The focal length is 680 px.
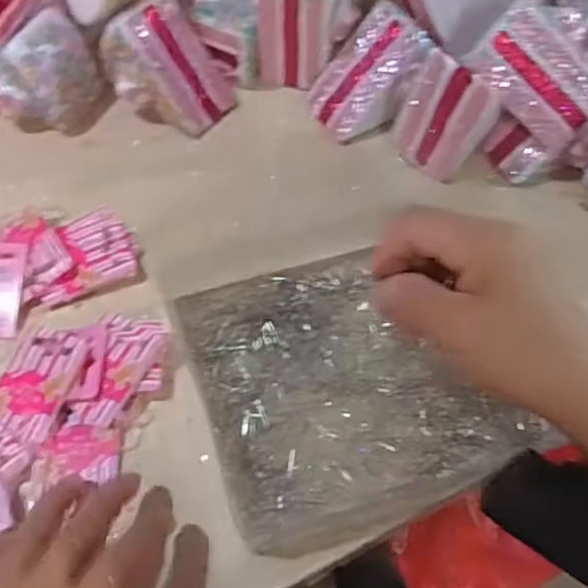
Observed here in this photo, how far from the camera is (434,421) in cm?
38.9

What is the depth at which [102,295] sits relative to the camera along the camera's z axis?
43.4cm

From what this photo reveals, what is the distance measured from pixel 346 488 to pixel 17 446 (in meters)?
0.185

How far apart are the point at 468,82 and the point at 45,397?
313 mm

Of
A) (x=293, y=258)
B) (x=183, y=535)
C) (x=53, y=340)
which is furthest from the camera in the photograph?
(x=293, y=258)

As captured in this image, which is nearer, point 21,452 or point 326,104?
point 21,452

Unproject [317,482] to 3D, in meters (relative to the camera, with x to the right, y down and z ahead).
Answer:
(0.013, 0.106, 0.373)

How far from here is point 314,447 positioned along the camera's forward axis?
0.384 metres

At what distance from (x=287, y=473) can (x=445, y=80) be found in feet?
0.850

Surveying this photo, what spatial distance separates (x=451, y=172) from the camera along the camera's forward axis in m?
0.487

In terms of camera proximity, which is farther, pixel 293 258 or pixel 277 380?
pixel 293 258

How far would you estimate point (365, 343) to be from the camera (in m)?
0.417

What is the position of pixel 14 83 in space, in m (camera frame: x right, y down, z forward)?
(-0.193, -0.144, 0.480)

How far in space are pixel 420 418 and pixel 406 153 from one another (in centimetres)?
20.0

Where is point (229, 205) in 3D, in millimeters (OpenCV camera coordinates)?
(-46, -62, 490)

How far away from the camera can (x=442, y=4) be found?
0.477m

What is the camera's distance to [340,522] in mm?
362

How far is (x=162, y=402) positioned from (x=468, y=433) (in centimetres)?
18.0

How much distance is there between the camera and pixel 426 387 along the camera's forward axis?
398mm

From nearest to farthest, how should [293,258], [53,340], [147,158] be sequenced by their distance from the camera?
[53,340]
[293,258]
[147,158]

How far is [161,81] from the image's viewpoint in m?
0.493

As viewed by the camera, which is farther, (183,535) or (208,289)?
(208,289)

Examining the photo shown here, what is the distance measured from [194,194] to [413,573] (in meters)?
0.780
